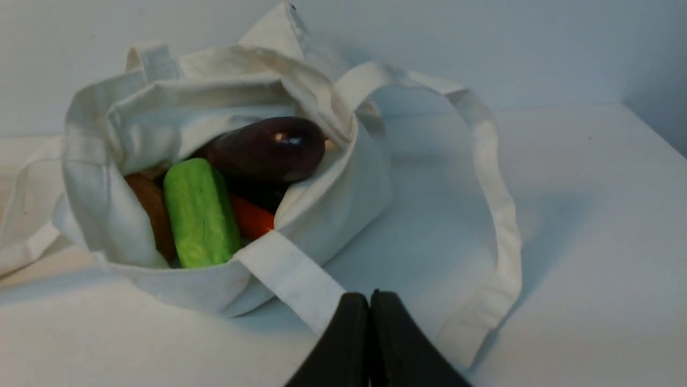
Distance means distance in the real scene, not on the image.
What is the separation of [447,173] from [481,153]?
0.468 ft

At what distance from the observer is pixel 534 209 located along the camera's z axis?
0.40 metres

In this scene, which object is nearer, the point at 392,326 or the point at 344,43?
the point at 392,326

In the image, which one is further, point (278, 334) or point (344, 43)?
point (344, 43)

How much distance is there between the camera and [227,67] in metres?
0.38

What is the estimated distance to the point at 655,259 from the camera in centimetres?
34.5

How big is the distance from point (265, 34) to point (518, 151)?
266mm

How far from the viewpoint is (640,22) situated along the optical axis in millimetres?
502

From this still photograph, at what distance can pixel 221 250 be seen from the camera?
31.5cm

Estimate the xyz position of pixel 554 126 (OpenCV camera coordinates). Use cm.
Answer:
(21.4, -8.1, 52.1)

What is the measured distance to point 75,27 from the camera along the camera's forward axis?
52.3 cm

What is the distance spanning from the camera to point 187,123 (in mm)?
399

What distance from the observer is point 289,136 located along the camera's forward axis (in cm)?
32.5

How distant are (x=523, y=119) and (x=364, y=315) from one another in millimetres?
492

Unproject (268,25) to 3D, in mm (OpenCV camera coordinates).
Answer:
(-76, -159, 439)

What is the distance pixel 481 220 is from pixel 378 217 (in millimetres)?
85

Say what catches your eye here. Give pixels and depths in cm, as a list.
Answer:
- cloth bag (333, 215): 31.5 cm

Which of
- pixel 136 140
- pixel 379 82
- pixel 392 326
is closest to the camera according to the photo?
pixel 392 326
